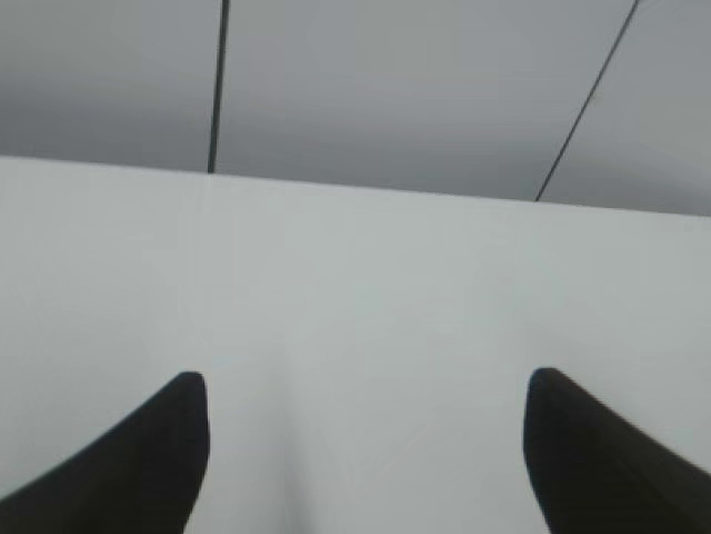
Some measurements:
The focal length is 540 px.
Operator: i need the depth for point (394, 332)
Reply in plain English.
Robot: The z-distance from the camera to point (394, 332) is 353 mm.
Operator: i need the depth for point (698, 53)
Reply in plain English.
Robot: The z-distance from the camera to point (698, 53) is 568 mm.
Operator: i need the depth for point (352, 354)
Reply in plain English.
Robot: The z-distance from the camera to point (352, 354) is 326 mm.
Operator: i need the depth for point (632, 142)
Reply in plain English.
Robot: The z-distance from the camera to point (632, 142) is 618 mm.
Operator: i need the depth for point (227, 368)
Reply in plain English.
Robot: The z-distance from the camera to point (227, 368) is 295 mm.
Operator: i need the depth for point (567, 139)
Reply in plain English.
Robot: The z-distance from the camera to point (567, 139) is 593 mm.
